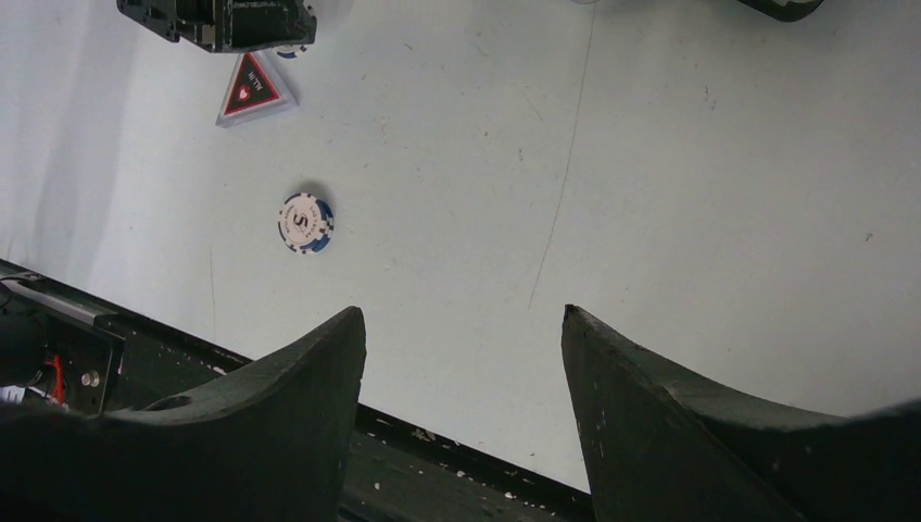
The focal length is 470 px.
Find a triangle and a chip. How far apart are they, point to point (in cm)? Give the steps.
Triangle: at (257, 98), depth: about 34.5 cm
Chip: at (305, 214), depth: about 32.8 cm
Difference in the image plane: about 9.8 cm
Depth difference = 34.5 - 32.8 = 1.7 cm
Straight-line distance = sqrt(difference in the image plane^2 + depth difference^2) = sqrt(9.8^2 + 1.7^2) = 9.9 cm
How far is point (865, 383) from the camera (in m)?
0.23
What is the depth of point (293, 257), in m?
0.34
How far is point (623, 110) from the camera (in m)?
0.27
